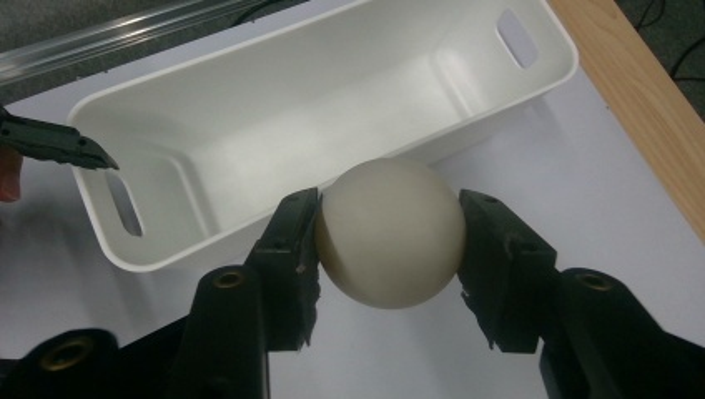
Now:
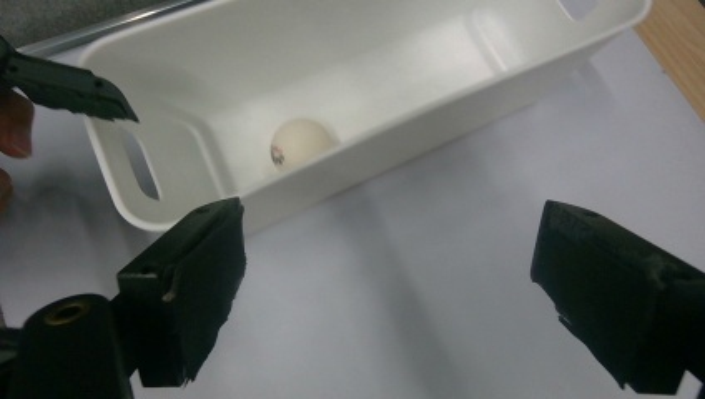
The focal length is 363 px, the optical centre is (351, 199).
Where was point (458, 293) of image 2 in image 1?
[419, 313]
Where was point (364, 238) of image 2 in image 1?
hidden
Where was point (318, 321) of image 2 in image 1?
hidden
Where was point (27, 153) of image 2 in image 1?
[16, 198]
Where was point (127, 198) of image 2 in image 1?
[111, 239]
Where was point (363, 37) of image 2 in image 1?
[333, 77]
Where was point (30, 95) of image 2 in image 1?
[20, 150]
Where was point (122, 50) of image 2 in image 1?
[107, 103]
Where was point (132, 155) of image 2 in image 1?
[116, 188]
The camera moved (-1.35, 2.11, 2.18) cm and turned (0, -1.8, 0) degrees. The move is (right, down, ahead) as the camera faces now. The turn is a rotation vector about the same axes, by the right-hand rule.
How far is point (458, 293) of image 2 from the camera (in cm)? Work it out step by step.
Match in image 1: (419, 313)
Lens distortion: small
Corrected for the turn = (419, 313) rotated by (0, 1.8, 0) degrees = (431, 314)
Disparity in x = 431 − 458 = -27 px
Pixels from centre = 431 − 351 = 80 px
Depth = (focal length × move right − pixels from centre × move ahead) ÷ disparity = (363 × (-1.35) − 80 × 2.18) ÷ (-27) = (-490.05 − 174.4) ÷ (-27) = -664.45 ÷ (-27) = 24.6 cm
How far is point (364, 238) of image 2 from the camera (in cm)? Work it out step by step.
Match in image 1: hidden, so can't triangulate
Depth ≈ 24.7 cm
